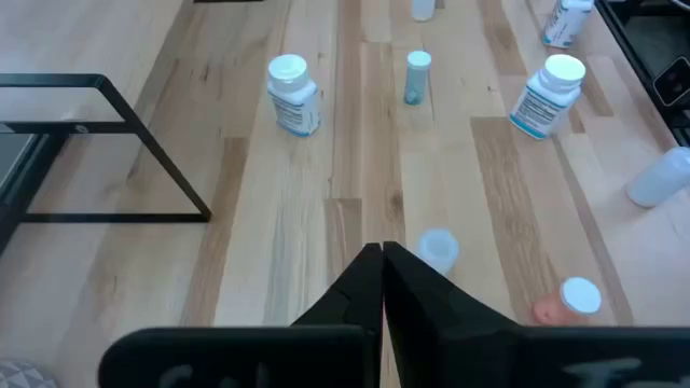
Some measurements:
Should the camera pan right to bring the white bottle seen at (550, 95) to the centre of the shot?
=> yes
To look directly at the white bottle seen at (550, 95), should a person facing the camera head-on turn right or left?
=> left
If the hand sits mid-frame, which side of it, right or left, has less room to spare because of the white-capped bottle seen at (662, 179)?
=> right
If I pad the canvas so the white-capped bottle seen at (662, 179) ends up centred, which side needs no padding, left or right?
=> left
